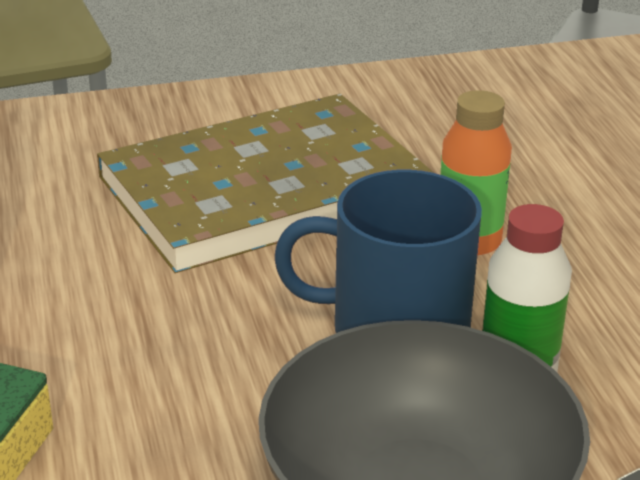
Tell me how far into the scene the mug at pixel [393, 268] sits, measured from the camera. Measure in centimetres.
74.5 centimeters
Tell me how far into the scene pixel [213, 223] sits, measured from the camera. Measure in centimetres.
87.5 centimeters
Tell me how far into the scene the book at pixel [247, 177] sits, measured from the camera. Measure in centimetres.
92.4 centimeters
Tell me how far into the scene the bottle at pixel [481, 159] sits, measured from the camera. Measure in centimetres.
84.3 centimeters
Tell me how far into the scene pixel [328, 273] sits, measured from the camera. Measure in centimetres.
86.5 centimeters
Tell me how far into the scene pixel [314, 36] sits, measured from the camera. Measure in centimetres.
326.5 centimeters
